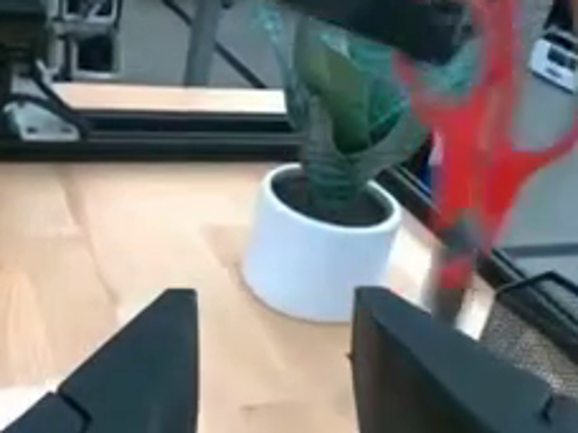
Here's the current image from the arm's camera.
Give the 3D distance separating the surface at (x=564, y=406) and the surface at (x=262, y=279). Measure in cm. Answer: ~49.1 centimeters
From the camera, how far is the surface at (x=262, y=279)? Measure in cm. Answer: ~56.3 centimeters
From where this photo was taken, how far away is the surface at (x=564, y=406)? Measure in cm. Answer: ~7.5 centimeters
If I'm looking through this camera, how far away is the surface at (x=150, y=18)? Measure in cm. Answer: ~375.1 centimeters
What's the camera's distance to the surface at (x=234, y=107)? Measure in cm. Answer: ~86.5 centimeters
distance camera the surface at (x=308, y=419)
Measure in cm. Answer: ~47.4 centimeters
